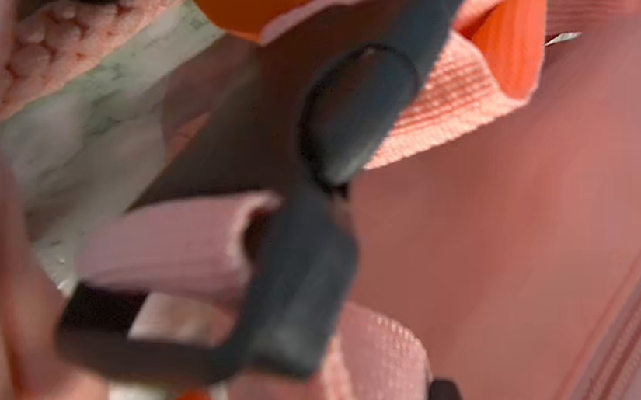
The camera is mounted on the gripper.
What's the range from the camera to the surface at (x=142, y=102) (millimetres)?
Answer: 145
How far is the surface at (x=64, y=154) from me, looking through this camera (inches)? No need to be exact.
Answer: 5
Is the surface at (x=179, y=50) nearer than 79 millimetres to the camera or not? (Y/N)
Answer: N.
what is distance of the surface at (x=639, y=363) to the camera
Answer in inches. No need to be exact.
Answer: 4
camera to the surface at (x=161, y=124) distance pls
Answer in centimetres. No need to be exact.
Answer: 15
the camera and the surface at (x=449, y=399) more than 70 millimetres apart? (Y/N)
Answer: Y.
